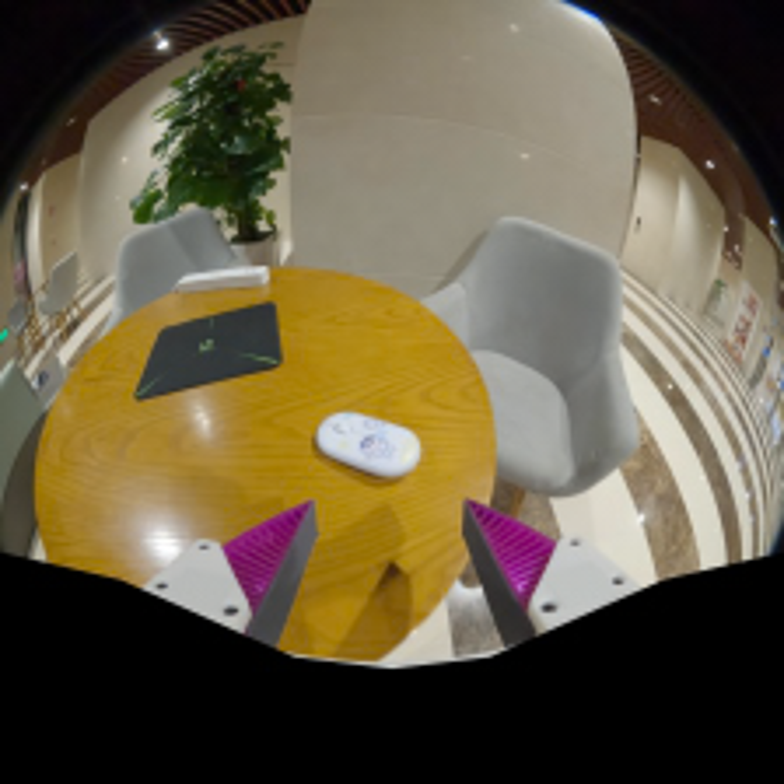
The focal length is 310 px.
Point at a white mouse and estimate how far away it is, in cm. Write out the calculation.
Location: (372, 446)
Opposite edges: (318, 429), (419, 459)
Size in pixels = √((419 − 318)² + (459 − 429)²) = 105 px
Physical size ≈ 10.5 cm
Distance from the camera = focal length × physical size ÷ size in pixels = 310 × 10.5 ÷ 105 = 31.0 cm
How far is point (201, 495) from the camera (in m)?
0.252
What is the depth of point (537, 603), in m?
0.064
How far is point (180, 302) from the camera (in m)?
0.541
